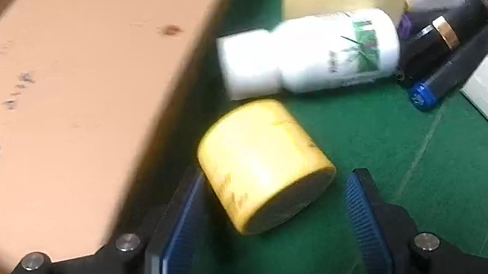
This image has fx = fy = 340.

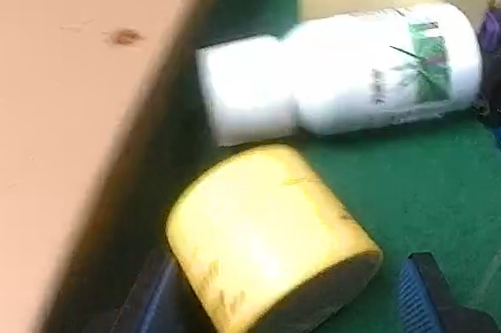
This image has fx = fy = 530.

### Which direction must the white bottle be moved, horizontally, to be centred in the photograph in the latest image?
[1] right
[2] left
2

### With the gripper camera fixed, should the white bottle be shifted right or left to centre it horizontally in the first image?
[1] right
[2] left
2

